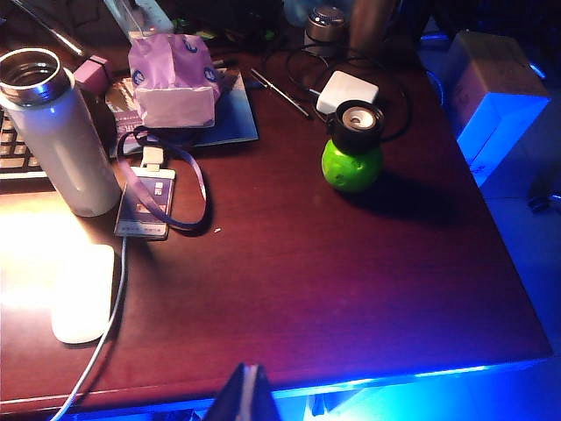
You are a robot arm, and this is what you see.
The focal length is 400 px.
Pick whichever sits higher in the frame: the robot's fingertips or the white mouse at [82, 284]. The white mouse at [82, 284]
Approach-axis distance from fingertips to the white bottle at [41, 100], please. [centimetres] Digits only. 28.9
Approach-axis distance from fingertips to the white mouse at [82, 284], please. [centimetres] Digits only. 28.1
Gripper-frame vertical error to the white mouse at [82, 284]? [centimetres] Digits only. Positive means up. -20.6
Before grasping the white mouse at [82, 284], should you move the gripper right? No
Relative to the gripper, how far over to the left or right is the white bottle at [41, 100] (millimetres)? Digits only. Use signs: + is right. -210
